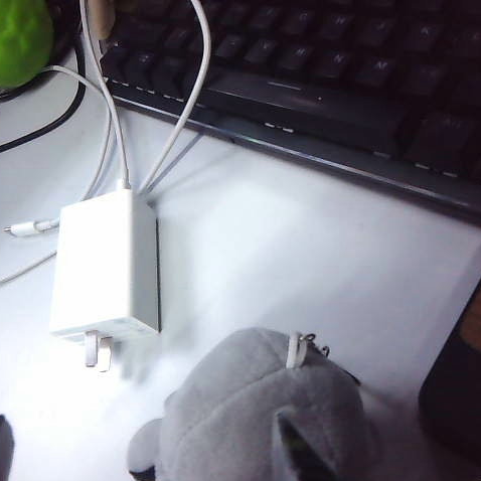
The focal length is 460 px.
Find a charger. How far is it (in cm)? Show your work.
Position in the image: (105, 286)
Edges: (104, 195), (104, 338)
Apparent size = 338 - 195 = 143 px
Physical size ≈ 7.0 cm
Depth = focal length × physical size / apparent size = 460 × 7.0 / 143 = 22.5 cm
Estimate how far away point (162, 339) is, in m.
0.219
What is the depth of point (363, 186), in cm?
21.0
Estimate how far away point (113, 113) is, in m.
0.279
